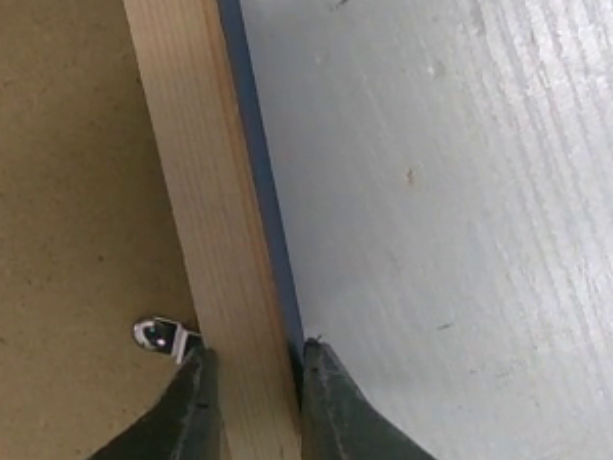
Q: Which lies at the greater depth: the surface at column 306, row 96 or the surface at column 58, row 442?
A: the surface at column 58, row 442
Q: Please report the distance between the lens and the surface at column 471, row 104. In centimeters, please.
A: 14.3 centimetres
Q: What's the straight distance from the surface at column 292, row 33 over to the surface at column 430, row 9 in centimeters?
A: 2.4 centimetres
Q: Depth to the surface at column 430, row 9, please. In centimeters, please.
A: 14.0 centimetres
Q: Does the surface at column 86, row 37 sit beyond the 30 centimetres mark from the camera? True or false?
A: false
